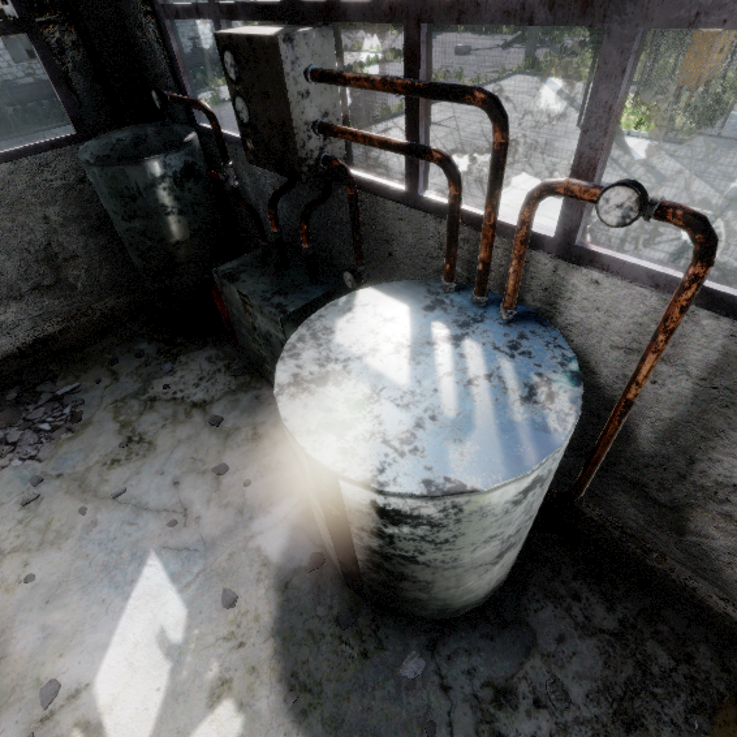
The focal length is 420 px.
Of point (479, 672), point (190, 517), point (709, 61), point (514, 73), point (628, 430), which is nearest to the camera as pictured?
point (628, 430)

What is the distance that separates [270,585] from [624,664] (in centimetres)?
302

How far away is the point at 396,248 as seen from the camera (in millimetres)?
3868

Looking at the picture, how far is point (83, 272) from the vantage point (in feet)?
21.3

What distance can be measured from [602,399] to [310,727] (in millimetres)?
3299

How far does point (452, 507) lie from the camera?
2176mm

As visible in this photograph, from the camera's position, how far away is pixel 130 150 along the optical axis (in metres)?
4.84

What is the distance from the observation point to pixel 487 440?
2295 millimetres

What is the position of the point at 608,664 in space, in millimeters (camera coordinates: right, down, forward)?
(1901, 2345, 3264)

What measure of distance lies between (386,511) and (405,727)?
6.82ft

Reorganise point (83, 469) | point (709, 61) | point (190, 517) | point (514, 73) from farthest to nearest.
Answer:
point (514, 73) > point (709, 61) > point (83, 469) > point (190, 517)

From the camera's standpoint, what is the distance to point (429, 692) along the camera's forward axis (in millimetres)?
3223

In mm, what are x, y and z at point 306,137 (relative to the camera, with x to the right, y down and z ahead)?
(-516, -1931, 3512)

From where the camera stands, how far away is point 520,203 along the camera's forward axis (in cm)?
953

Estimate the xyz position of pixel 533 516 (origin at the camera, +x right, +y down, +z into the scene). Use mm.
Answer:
(1164, 1045, 2927)

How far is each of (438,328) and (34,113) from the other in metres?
27.0

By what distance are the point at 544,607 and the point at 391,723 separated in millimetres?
1561

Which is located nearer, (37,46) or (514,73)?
(37,46)

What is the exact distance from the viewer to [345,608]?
3691mm

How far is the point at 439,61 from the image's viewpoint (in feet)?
74.4

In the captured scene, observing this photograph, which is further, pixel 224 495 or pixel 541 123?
pixel 541 123

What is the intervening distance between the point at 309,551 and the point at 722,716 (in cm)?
341

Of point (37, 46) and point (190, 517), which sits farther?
point (37, 46)
